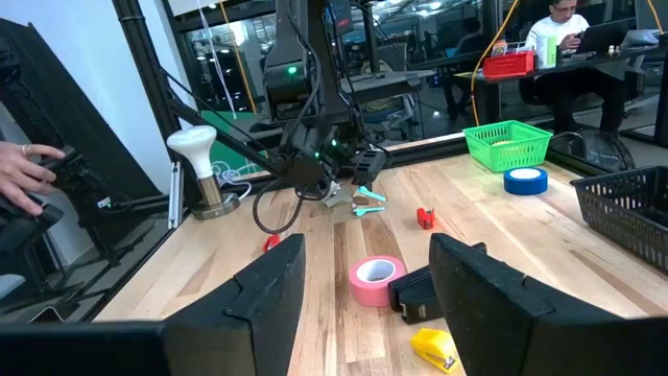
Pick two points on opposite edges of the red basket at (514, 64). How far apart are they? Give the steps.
True size ≈ 31.1 cm
Edge pixels: (484, 68), (533, 62)
Size in the image = sqrt((533 - 484)^2 + (68 - 62)^2) = 49 px
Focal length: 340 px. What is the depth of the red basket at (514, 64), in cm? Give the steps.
Distance from the camera = focal length * true size / size in the image = 340 * 31.1 / 49 = 215.8 cm
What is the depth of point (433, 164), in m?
0.727
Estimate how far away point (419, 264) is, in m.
0.409
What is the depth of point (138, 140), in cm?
250.9
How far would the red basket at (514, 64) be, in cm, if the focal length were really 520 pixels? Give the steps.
Distance from the camera = focal length * true size / size in the image = 520 * 31.1 / 49 = 330.0 cm
